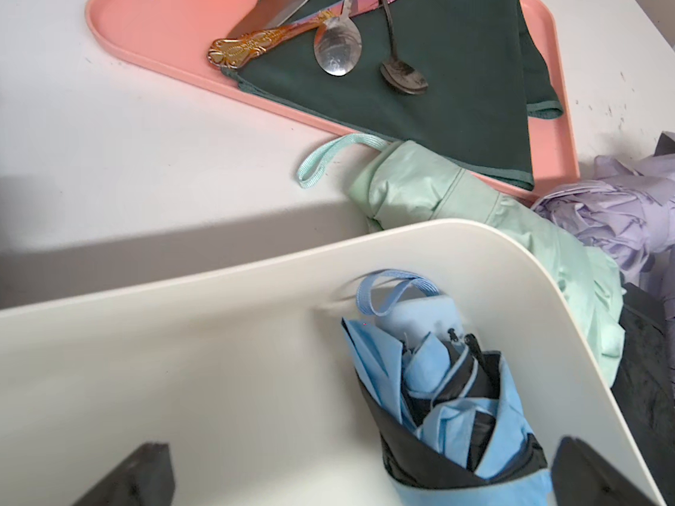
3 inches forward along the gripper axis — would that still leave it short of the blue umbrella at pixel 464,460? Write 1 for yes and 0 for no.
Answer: 0
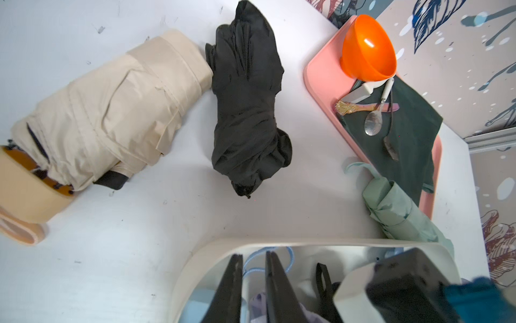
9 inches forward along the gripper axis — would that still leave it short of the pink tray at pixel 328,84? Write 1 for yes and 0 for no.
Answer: 1
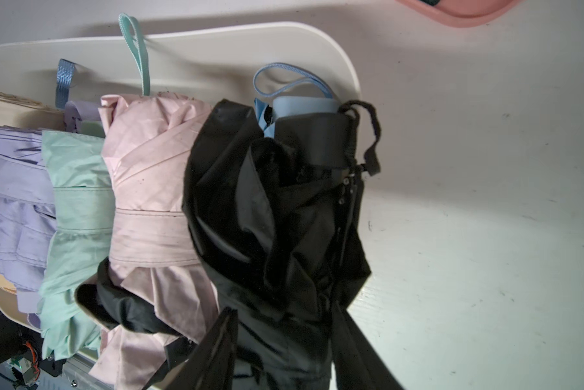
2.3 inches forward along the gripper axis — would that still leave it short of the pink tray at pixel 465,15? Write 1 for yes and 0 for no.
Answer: 1
